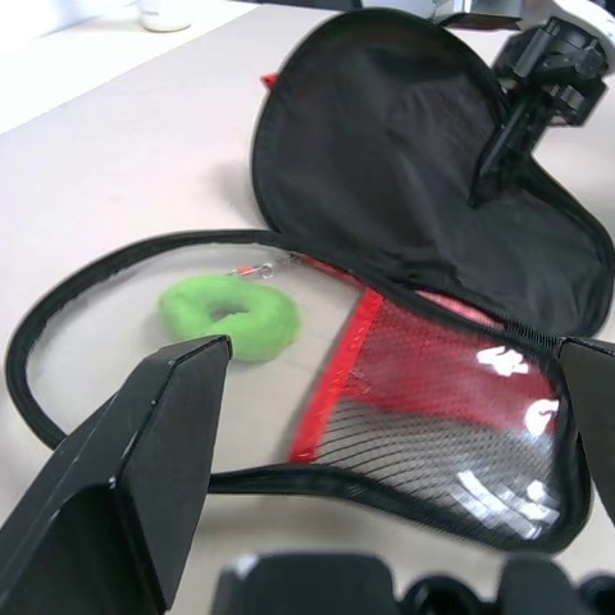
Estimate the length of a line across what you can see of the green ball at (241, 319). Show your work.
True span ≈ 7.4 cm
Edges: (163, 294), (296, 337)
Apparent span = sqrt((296 - 163)^2 + (337 - 294)^2) = 140 px
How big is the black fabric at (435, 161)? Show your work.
True span ≈ 23.7 cm
Edges: (272, 92), (607, 234)
Apparent span = sqrt((607 - 272)^2 + (234 - 92)^2) = 364 px
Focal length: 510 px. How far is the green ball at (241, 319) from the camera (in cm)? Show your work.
Depth = focal length * true span / apparent span = 510 * 7.4 / 140 = 27.0 cm
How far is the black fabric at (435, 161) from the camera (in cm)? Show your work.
Depth = focal length * true span / apparent span = 510 * 23.7 / 364 = 33.2 cm
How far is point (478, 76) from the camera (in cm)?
31.2
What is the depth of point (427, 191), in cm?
31.9
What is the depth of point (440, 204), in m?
0.320
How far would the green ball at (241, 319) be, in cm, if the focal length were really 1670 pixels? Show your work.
Depth = focal length * true span / apparent span = 1670 * 7.4 / 140 = 88.3 cm
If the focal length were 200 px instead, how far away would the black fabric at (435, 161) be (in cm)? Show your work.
Depth = focal length * true span / apparent span = 200 * 23.7 / 364 = 13.0 cm
